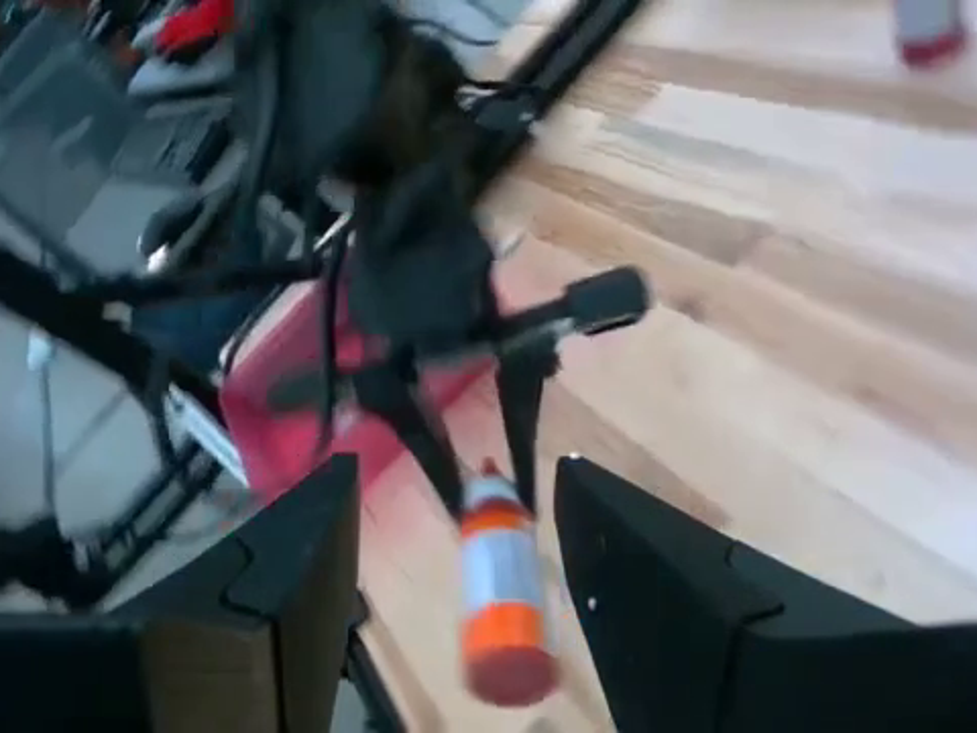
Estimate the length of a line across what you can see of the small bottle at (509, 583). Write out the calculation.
True size ≈ 3.2 cm
Edges: (464, 589), (539, 580)
Apparent size = √((539 − 464)² + (589 − 580)²) = 76 px
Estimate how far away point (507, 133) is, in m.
0.647
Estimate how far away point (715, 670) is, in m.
0.061
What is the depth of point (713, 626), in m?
0.061
